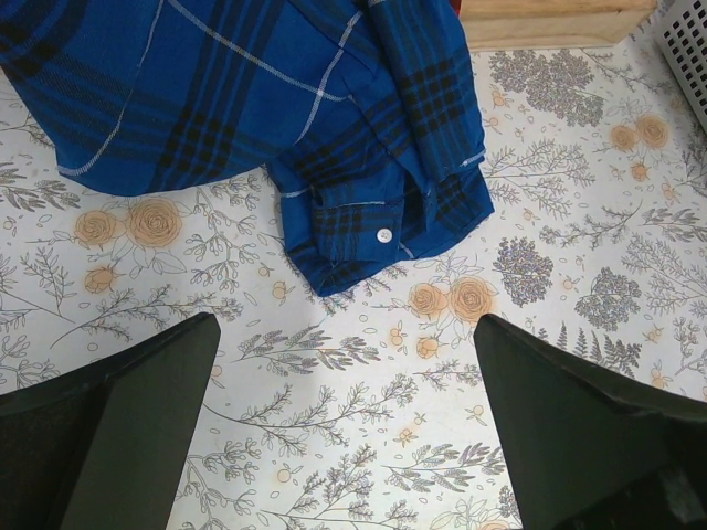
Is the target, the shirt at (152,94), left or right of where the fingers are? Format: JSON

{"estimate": "left"}

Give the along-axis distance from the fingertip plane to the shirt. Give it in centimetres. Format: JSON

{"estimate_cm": 11.8}

